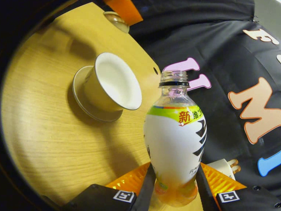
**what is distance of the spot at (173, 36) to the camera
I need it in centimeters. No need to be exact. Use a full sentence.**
The distance between the lens and the spot at (173, 36) is 81 centimeters.

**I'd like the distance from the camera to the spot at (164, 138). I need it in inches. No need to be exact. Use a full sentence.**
Along the camera's viewing axis, the spot at (164, 138) is 3 inches out.

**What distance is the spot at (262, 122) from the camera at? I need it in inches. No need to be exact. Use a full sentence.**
The distance from the camera to the spot at (262, 122) is 16 inches.

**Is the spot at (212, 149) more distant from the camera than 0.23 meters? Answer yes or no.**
yes

